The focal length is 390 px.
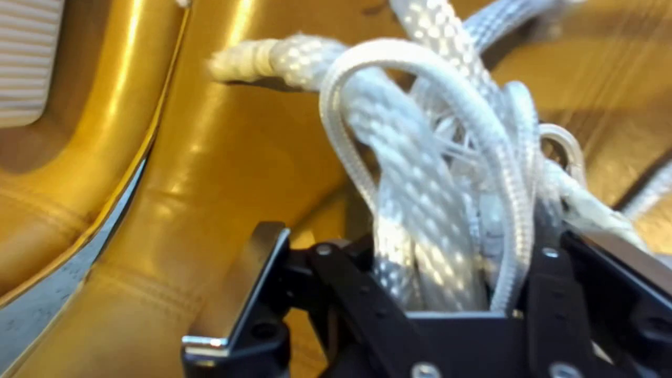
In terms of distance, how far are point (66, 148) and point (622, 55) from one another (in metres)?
0.293

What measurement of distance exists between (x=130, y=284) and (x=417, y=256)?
6.11 inches

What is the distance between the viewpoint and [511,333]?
0.090 m

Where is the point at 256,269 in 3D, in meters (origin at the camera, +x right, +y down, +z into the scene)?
(-0.023, 0.023, 0.112)

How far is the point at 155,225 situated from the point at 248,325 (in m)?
0.148

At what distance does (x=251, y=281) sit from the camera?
0.107m

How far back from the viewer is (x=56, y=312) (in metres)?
0.195

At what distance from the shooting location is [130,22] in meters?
0.202

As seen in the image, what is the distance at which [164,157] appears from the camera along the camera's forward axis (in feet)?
0.726

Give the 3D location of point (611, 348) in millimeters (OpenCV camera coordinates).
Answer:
(79, 46, 111)

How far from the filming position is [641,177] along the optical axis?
0.197 meters

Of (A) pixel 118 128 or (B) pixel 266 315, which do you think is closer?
(B) pixel 266 315

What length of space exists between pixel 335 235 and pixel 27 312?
161 millimetres

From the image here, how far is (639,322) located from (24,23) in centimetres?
27.1

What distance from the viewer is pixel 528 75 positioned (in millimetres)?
194

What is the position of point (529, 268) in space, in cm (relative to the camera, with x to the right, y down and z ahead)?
(5.7, 2.3, 11.3)

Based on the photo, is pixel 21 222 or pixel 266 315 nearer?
pixel 266 315

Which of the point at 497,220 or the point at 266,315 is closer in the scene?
the point at 266,315

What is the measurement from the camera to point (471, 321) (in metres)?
0.095

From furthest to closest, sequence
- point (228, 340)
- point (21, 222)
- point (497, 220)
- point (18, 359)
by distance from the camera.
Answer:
point (21, 222) → point (18, 359) → point (497, 220) → point (228, 340)

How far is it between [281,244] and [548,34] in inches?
6.63

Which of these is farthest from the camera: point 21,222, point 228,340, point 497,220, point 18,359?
point 21,222

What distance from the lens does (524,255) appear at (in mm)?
118
